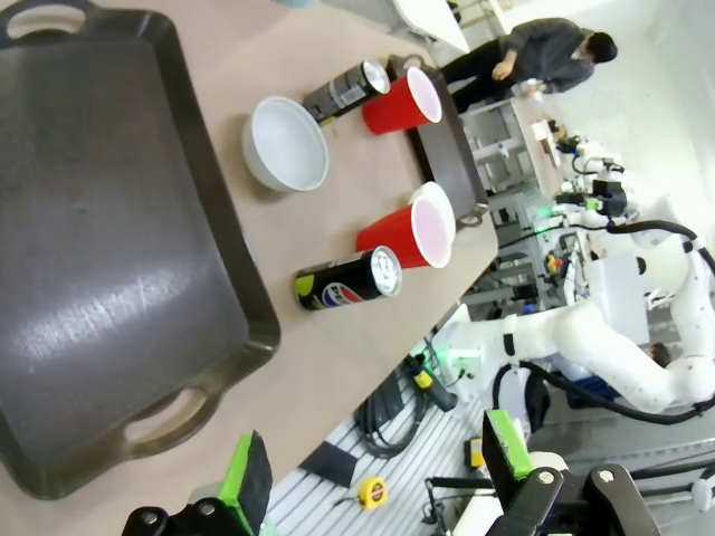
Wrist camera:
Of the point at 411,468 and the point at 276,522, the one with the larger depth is the point at 411,468.
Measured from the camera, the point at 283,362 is forty-six centimetres away.
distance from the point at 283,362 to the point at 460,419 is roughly ninety-two centimetres
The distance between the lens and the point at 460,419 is one hundred nineteen centimetres.
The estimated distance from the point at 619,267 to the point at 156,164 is three hundred seventy-two centimetres.
